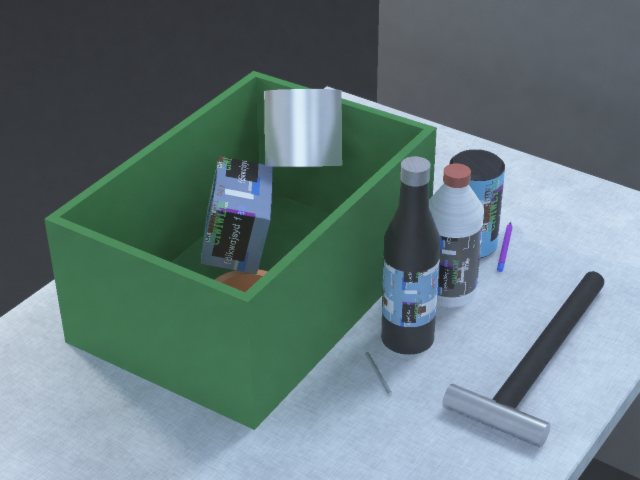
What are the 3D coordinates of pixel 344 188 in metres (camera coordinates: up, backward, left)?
(0.065, -1.546, -0.031)

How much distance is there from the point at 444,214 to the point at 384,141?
0.495 ft

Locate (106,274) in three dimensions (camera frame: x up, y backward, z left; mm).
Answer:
(-36, -1276, 221)

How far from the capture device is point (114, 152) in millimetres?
2967

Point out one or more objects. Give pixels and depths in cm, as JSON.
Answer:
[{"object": "hammer", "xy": [526, 373], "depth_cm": 130.4}]

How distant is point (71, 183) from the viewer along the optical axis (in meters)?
2.859

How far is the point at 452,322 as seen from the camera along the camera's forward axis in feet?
4.628

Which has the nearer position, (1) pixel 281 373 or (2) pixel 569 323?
(1) pixel 281 373

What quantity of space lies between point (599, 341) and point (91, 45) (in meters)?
2.340

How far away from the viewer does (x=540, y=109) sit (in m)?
1.850

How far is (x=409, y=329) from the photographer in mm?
1345

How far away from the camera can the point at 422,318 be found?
133.9cm

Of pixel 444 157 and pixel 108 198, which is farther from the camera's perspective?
pixel 444 157

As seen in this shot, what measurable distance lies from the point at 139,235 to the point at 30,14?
233.7 centimetres

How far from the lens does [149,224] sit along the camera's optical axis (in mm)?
1436

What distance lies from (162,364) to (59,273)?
0.490ft

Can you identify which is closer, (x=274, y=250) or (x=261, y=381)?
(x=261, y=381)

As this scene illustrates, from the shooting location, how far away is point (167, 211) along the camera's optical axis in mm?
1460
